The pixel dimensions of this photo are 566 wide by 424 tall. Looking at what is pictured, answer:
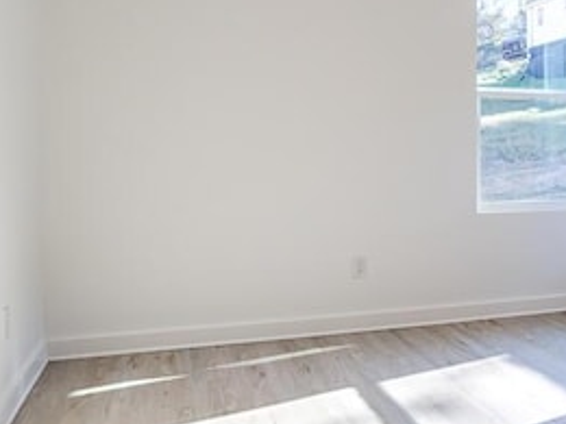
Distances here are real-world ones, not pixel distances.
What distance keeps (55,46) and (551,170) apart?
118 inches

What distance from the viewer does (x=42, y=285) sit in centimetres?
370

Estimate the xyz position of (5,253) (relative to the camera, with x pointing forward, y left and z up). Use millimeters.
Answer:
(2908, 1023, -140)

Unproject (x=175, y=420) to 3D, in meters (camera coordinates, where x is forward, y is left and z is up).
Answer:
(2.88, 0.39, -0.80)

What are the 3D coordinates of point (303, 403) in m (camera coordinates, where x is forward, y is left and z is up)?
(2.95, -0.11, -0.79)

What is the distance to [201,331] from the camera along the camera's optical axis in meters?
3.85

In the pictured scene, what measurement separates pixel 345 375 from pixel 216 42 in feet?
6.13

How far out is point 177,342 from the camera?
383 centimetres

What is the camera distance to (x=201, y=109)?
375cm

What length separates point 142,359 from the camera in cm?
368

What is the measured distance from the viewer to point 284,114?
3809 millimetres

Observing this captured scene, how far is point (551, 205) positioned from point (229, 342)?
2.16m

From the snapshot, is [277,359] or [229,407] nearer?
[229,407]

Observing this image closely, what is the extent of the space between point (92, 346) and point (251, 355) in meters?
0.80

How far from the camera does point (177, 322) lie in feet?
12.6

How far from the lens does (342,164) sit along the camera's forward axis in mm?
3884

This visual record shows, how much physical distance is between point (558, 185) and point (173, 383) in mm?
2628

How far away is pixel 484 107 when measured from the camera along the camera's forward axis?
13.3ft

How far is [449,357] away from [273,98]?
1688mm

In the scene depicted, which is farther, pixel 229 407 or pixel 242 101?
pixel 242 101

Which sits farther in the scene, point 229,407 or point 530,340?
point 530,340
